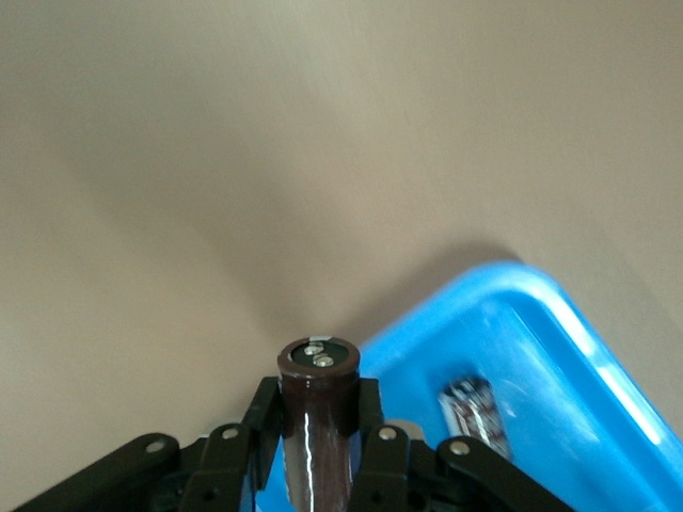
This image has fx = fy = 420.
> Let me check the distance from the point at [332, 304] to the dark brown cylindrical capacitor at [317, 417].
Somewhere around 11.2 centimeters.
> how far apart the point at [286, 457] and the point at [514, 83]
I get 21.9 centimeters.
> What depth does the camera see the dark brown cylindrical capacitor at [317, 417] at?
14.7 centimeters, roughly.
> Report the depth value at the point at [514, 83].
22.5 centimeters.
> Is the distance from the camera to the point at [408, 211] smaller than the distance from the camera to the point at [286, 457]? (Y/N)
N.
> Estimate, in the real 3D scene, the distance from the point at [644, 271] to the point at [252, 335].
Approximately 23.3 centimeters.
